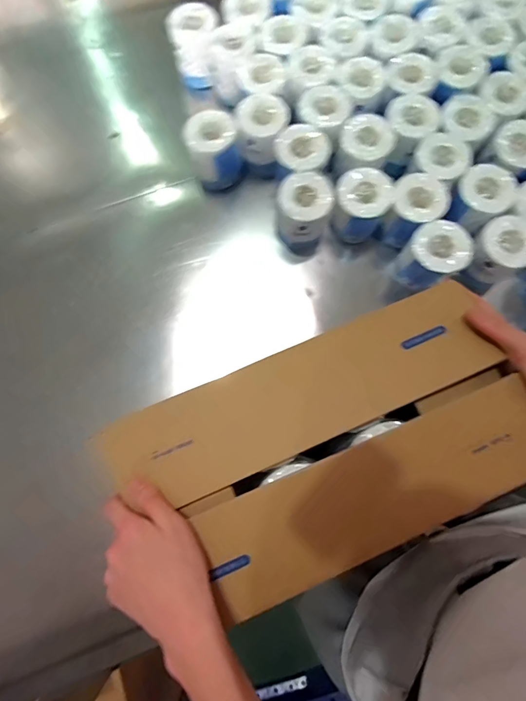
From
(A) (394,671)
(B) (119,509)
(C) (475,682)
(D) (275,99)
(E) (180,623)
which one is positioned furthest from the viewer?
(D) (275,99)

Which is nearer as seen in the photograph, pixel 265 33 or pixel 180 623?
pixel 180 623

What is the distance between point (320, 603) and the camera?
0.542 metres

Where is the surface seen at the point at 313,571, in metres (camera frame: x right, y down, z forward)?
(0.047, 0.207, 0.356)

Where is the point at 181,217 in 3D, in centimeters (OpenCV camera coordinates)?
(-17.0, -28.0, 79.9)

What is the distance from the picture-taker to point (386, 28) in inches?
29.13

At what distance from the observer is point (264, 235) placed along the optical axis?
2.600 feet

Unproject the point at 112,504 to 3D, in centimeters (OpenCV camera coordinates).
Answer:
(-13.8, 14.0, 34.7)

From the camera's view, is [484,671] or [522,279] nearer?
[484,671]

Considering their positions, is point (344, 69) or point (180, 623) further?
point (344, 69)

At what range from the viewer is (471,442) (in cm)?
35.7

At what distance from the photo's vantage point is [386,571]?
0.479 metres

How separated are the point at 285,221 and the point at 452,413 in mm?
473

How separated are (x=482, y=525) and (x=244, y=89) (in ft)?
2.700

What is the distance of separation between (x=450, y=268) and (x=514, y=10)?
561 mm

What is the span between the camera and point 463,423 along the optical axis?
0.360 metres

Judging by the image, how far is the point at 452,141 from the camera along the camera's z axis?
688 mm

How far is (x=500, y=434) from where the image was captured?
35.4 cm

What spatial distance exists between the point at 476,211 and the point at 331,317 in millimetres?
315

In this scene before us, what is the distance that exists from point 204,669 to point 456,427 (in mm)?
288

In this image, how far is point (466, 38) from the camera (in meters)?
0.732

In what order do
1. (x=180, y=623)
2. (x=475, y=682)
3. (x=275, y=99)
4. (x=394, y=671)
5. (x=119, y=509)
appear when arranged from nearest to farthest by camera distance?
(x=475, y=682) < (x=180, y=623) < (x=119, y=509) < (x=394, y=671) < (x=275, y=99)

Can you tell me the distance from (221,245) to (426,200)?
40.2 centimetres
